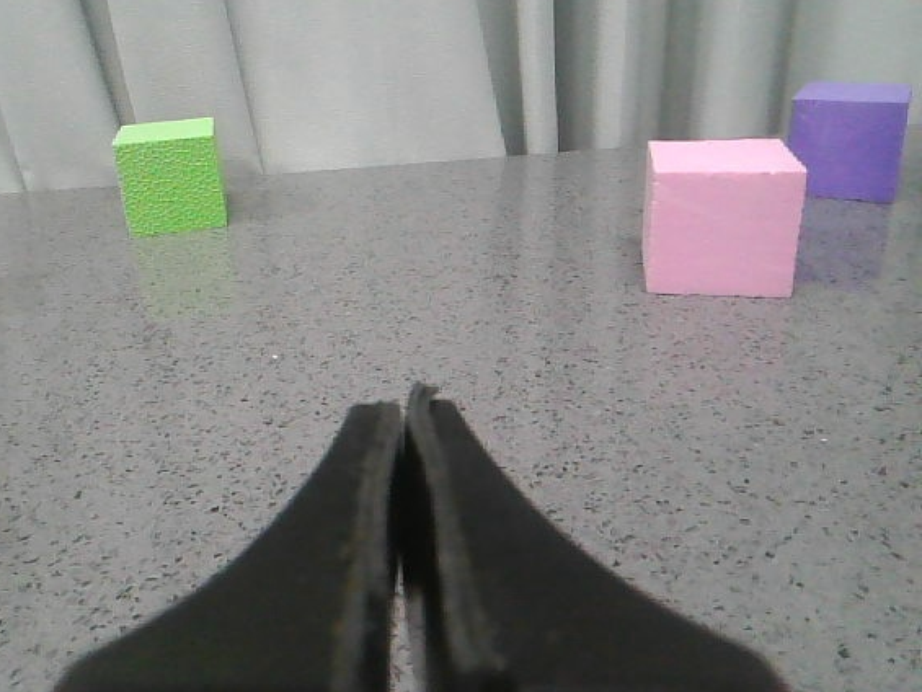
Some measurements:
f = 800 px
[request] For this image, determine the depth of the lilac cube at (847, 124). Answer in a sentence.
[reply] The camera sees the lilac cube at (847, 124) at a depth of 46.9 cm.
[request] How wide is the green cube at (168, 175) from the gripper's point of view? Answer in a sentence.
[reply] The physical width of the green cube at (168, 175) comes out to 5.9 cm.
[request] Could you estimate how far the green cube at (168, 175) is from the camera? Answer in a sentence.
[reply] The green cube at (168, 175) sits 49.7 cm from the camera.
